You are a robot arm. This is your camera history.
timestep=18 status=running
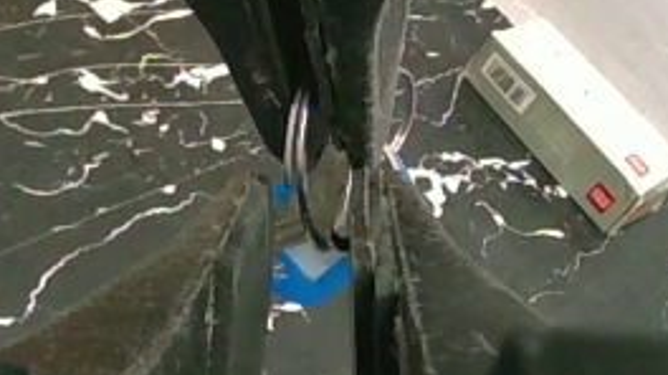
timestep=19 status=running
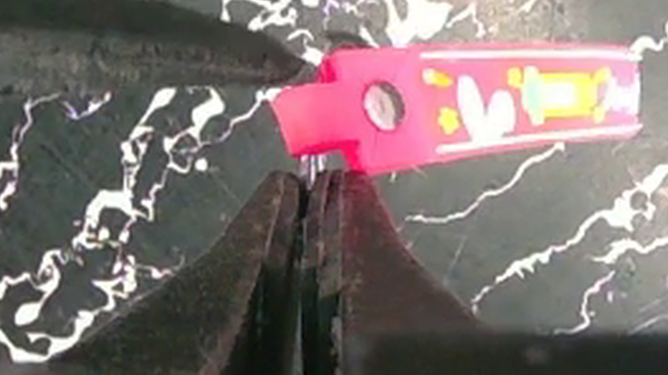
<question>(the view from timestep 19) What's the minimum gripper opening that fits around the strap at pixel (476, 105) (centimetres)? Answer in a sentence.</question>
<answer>The strap at pixel (476, 105) has a width of 1.8cm.</answer>
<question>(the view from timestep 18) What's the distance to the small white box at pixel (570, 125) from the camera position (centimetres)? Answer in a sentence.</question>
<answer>Measured from the camera, the small white box at pixel (570, 125) is 50.0cm away.</answer>
